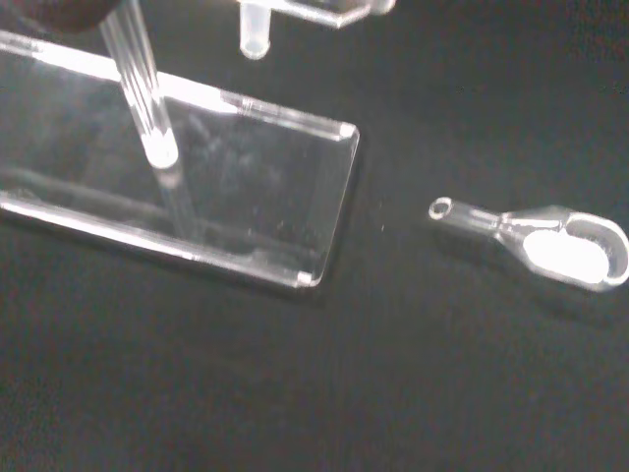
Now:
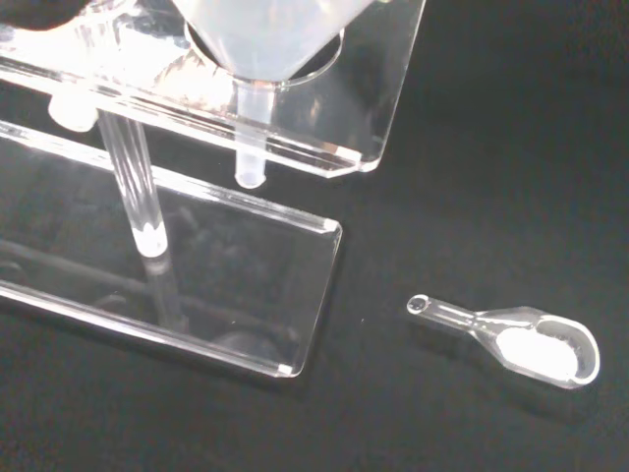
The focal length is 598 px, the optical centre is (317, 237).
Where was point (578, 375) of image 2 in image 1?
[610, 275]
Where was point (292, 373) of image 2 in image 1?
[311, 282]
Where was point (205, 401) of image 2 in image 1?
[225, 310]
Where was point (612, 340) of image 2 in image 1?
out of view
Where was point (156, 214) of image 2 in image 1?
[164, 118]
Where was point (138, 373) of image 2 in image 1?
[156, 284]
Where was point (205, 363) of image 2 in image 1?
[224, 273]
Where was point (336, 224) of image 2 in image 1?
[353, 129]
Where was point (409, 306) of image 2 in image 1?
[431, 210]
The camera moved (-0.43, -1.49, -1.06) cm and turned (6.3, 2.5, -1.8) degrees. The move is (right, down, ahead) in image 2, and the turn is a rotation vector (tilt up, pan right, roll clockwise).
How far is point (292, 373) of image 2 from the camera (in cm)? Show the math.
In image 1: (311, 282)
Lens distortion: small
Corrected for the turn = (311, 282) rotated by (-6.3, -2.5, 1.8) degrees = (282, 348)
Disparity in y = 348 - 373 = -25 px
Pixels from centre = 348 - 237 = 111 px
Depth = (focal length * move down - pixels from centre * move ahead) / disparity = (598 * (-1.49) - 111 * (-1.06)) / (-25) = (-891.02 - (-117.66)) / (-25) = -773.36 / (-25) = 30.9 cm
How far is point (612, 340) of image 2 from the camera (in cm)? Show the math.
In image 1: out of view, so can't triangulate
Estimated depth: about 34.7 cm
